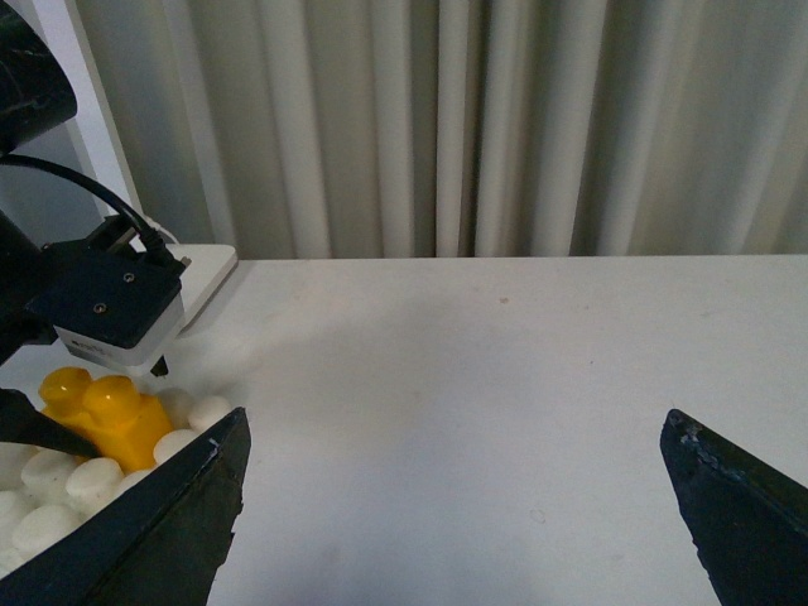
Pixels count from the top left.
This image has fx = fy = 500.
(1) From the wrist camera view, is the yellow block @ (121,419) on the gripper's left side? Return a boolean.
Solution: True
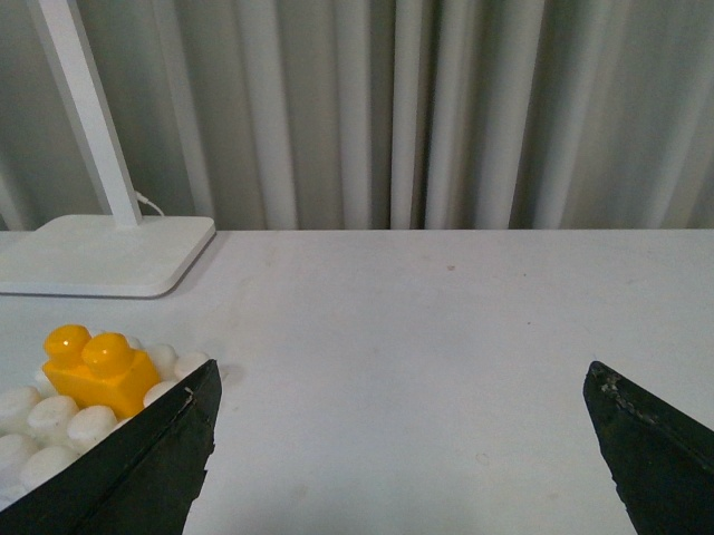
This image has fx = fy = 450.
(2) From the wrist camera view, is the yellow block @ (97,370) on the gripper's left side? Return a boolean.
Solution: True
